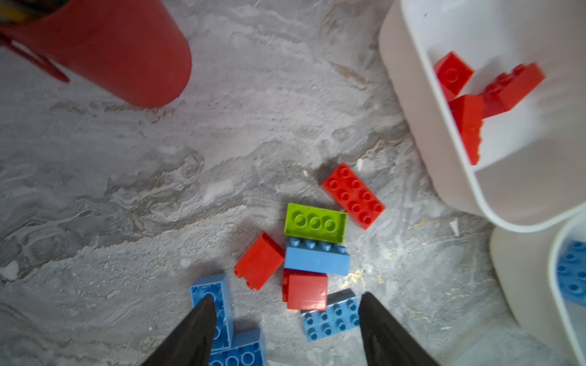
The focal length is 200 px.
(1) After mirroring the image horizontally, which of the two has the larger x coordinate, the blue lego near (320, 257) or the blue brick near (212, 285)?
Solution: The blue brick
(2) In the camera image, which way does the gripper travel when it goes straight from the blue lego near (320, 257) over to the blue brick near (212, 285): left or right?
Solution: Left
